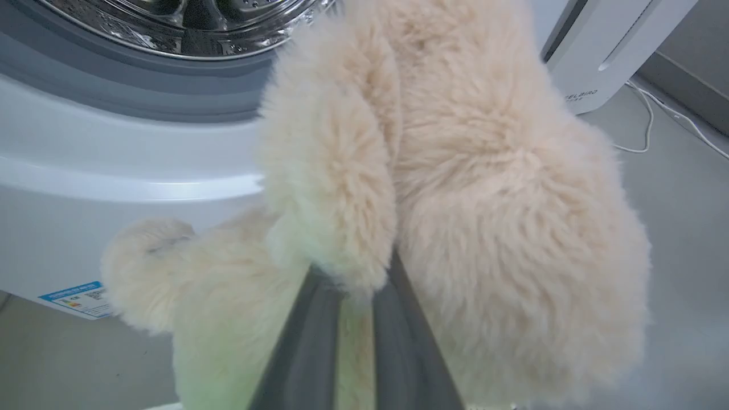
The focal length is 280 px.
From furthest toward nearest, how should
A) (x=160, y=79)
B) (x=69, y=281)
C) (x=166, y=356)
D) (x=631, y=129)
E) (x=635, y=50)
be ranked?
1. (x=631, y=129)
2. (x=635, y=50)
3. (x=166, y=356)
4. (x=69, y=281)
5. (x=160, y=79)

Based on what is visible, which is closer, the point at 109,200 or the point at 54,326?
the point at 109,200

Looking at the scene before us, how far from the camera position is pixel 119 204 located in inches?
9.68

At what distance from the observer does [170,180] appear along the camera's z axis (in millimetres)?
267

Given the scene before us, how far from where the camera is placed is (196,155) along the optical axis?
261mm

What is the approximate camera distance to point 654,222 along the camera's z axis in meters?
0.61

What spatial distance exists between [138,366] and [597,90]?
1106 millimetres

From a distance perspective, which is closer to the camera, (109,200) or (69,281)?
(109,200)

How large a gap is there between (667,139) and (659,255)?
0.47 metres

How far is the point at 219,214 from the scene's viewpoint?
304 mm

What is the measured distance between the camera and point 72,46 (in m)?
0.19

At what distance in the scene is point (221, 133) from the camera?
25.2cm

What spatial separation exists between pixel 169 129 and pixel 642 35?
0.88m

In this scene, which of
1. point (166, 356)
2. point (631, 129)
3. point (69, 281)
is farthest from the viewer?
point (631, 129)

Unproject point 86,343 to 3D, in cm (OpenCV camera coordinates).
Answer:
(-41.4, 21.9, 40.1)

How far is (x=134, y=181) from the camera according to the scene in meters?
0.25

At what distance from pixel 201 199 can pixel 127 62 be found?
0.433 feet

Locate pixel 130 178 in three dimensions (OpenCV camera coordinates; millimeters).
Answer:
(-209, -18, 249)

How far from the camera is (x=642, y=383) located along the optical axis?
0.42 metres

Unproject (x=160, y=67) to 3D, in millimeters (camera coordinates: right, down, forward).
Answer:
(-181, -120, 247)

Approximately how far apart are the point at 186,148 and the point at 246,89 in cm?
7.9

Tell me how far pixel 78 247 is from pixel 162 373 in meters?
0.24

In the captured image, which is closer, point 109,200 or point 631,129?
point 109,200
